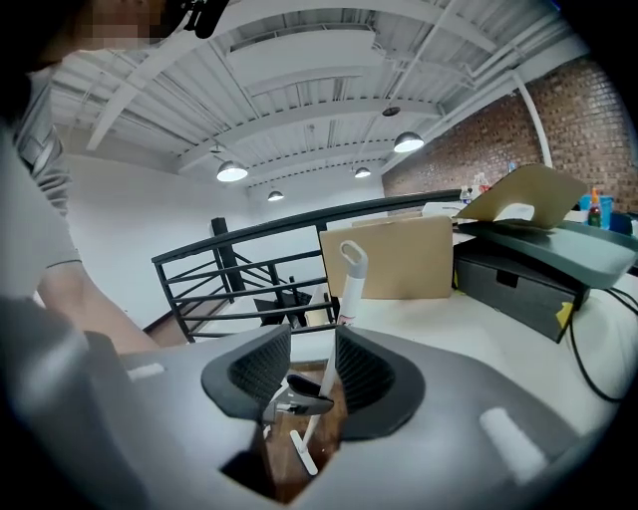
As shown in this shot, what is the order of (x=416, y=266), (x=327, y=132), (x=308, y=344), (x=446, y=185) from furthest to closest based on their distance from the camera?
1. (x=327, y=132)
2. (x=446, y=185)
3. (x=308, y=344)
4. (x=416, y=266)

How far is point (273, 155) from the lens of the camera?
371.6cm

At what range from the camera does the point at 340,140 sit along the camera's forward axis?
3570 millimetres

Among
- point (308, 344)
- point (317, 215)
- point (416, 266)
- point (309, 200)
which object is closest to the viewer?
point (416, 266)

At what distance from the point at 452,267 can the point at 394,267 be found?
0.094m

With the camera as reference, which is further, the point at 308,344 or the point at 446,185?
the point at 446,185

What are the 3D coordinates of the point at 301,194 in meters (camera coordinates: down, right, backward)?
(-2.279, -0.535, -5.848)

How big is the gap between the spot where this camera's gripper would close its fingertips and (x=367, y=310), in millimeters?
169

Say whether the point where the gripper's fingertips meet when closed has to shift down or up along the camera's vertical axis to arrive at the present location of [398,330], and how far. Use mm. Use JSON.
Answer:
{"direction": "down", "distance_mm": 54}

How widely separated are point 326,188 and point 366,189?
1.649m

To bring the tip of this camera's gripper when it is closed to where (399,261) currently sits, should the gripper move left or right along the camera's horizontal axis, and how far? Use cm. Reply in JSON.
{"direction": "right", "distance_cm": 14.3}

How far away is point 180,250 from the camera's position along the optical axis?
90.2cm

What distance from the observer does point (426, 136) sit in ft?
8.467

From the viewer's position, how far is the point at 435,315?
17.4cm

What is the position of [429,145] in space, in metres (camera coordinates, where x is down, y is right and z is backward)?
(-2.555, 2.769, -2.682)

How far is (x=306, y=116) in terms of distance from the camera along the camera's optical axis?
6.723ft

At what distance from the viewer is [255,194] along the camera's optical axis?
589.4 cm

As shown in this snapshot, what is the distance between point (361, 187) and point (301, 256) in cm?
587.0

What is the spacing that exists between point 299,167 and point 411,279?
588.7 centimetres

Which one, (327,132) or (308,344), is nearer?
(308,344)

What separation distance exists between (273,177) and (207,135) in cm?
363.4

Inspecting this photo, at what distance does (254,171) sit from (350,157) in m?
3.396

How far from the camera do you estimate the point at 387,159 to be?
513.7cm

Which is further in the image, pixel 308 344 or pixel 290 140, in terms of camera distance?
pixel 290 140

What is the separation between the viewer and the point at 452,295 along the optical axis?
19.7cm

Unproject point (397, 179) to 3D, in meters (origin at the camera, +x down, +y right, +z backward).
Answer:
(-2.500, 2.881, -4.601)

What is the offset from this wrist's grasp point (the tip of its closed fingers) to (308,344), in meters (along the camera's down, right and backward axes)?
(0.623, -0.039, -0.885)
